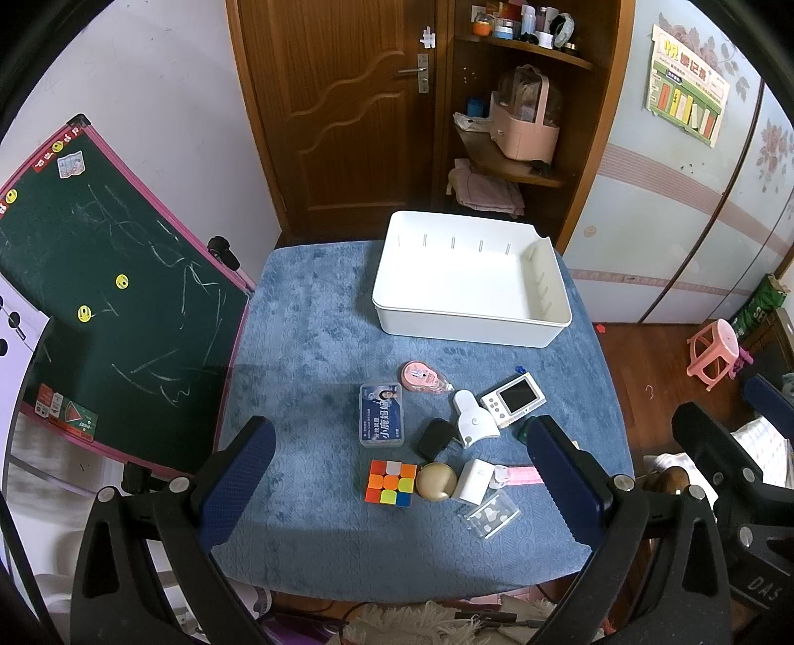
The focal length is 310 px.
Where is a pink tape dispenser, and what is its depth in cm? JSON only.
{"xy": [422, 376], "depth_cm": 43.7}
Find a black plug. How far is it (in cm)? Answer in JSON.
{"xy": [434, 439], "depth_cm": 37.9}
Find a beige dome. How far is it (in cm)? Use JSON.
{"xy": [435, 483], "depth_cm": 34.9}
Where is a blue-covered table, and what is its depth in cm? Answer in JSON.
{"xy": [308, 338], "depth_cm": 49.4}
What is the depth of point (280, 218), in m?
1.493
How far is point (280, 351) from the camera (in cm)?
48.1
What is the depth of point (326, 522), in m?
0.336
